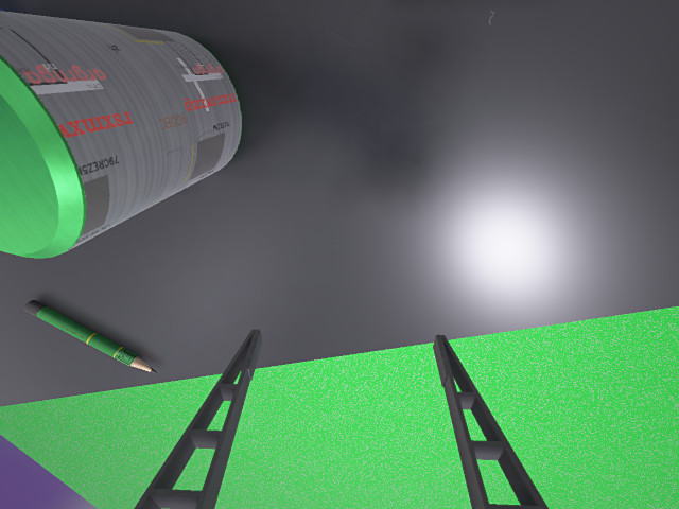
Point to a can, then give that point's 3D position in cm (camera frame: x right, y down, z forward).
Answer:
[102, 126], at (-7.3, -3.9, 10.0)

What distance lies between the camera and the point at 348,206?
19.6cm

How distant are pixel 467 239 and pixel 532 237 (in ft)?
0.111

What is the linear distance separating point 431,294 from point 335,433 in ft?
6.719

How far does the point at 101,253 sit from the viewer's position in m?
0.263

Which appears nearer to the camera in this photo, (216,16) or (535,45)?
(535,45)

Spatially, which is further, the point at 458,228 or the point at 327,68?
the point at 458,228

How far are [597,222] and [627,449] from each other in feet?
6.668

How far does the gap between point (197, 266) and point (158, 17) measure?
0.154 m

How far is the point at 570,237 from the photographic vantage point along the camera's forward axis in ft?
0.580

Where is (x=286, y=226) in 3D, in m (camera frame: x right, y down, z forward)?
(-0.034, -0.018, 0.212)

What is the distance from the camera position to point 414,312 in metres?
0.225

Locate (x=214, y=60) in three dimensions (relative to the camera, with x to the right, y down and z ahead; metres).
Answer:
(-0.063, -0.097, 0.164)

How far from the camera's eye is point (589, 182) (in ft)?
0.531

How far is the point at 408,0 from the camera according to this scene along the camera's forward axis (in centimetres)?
14.1

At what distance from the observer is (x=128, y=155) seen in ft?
0.361

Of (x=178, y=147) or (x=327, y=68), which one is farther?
(x=327, y=68)

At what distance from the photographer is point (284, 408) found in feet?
6.415

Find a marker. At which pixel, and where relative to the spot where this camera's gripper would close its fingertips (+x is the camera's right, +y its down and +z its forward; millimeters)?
(86,335), offset (-245, 41, 168)
